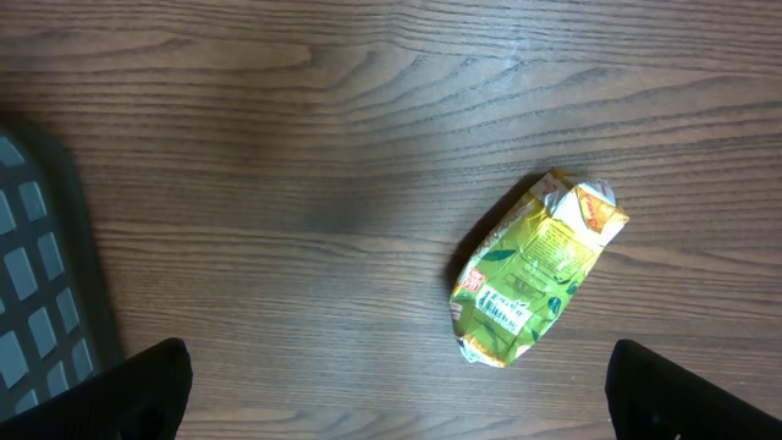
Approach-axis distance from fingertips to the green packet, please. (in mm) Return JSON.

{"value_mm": 138}

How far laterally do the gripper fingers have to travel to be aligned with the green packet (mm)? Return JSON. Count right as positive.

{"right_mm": 85}

